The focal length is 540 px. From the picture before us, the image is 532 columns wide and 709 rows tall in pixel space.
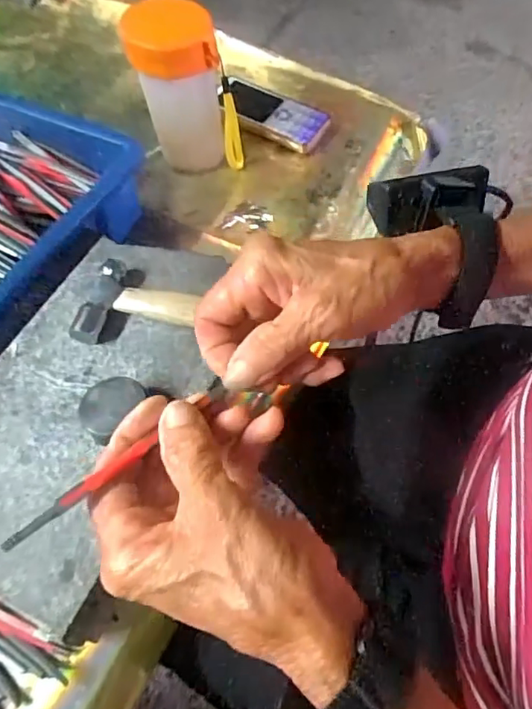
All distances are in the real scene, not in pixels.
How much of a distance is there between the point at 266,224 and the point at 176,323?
173mm

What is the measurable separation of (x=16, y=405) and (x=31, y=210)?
172mm

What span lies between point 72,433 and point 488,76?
5.037ft

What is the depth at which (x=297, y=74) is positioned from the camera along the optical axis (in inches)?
23.35

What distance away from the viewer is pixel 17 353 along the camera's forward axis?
0.379 meters

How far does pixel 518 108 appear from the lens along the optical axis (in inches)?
51.16

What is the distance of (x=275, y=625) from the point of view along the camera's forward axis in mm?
188

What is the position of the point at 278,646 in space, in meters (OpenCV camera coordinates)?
(0.006, 0.099, 0.189)

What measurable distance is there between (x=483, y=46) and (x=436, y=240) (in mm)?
1570

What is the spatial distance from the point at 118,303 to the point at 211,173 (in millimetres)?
212

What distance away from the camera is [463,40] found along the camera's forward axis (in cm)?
148.1

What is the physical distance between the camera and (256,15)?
1658 mm

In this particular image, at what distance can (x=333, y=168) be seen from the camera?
20.89 inches

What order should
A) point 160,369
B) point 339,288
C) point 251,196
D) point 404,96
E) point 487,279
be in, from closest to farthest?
point 339,288 → point 487,279 → point 160,369 → point 251,196 → point 404,96

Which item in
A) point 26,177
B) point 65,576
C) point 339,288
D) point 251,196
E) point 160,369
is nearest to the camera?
point 339,288

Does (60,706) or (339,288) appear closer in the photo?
(339,288)

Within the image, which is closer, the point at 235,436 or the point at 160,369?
the point at 235,436

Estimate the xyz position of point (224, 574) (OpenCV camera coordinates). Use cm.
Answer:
(-1.3, 7.5, 19.3)

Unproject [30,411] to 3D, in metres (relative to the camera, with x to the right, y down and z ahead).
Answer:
(-0.139, 0.034, 0.358)

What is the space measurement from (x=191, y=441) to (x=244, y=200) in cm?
34.2

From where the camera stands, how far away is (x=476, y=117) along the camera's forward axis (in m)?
1.300

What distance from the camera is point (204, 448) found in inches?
8.76

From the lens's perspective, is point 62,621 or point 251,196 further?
point 251,196
